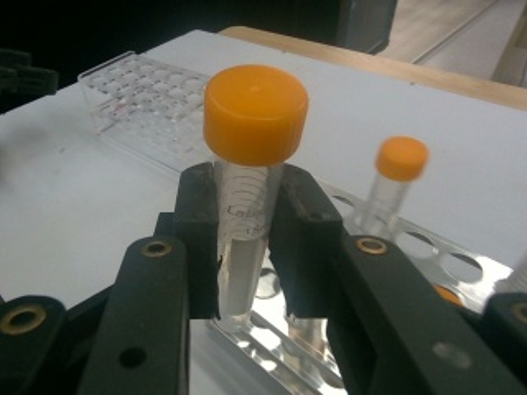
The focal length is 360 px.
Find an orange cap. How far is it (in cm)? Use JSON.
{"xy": [402, 155], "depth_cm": 15.9}
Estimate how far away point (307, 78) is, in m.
0.494
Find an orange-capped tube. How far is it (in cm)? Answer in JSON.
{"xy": [254, 104], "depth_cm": 6.0}
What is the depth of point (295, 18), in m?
1.473
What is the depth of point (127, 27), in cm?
104.3
